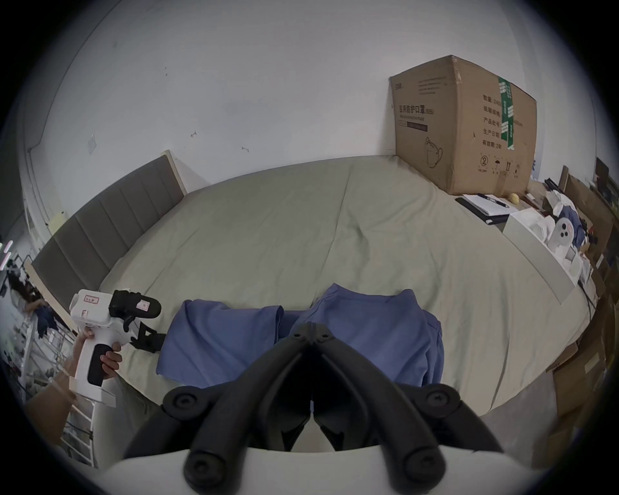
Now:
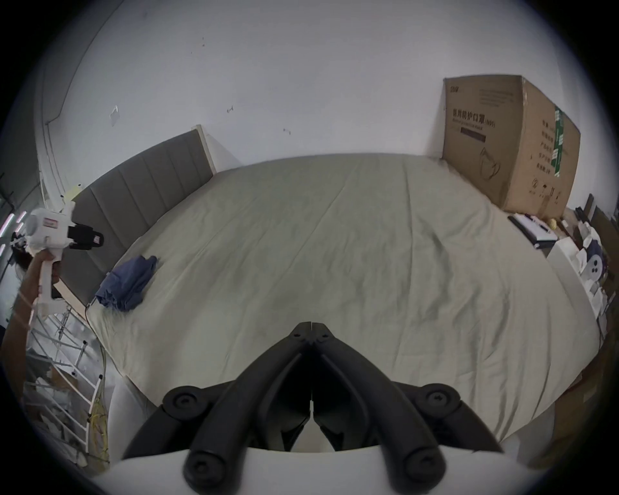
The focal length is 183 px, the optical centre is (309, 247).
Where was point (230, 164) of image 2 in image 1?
[198, 185]
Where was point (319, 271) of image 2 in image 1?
[249, 268]
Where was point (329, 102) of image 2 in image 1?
[280, 117]
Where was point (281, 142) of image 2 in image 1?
[242, 160]
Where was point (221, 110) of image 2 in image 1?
[186, 134]
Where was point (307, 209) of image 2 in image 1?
[251, 219]
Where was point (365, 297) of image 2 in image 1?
[281, 285]
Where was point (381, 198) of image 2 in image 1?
[318, 200]
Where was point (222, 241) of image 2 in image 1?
[184, 253]
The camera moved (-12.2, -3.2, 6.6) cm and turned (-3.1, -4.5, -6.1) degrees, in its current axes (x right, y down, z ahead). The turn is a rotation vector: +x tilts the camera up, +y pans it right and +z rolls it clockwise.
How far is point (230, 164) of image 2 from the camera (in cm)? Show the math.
Same point in image 1: (198, 185)
Lens distortion: too large to triangulate
Depth by eye ≈ 112.8 cm
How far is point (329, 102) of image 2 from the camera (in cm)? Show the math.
Same point in image 1: (280, 117)
Lens distortion: too large to triangulate
Depth by eye ≈ 78.9 cm
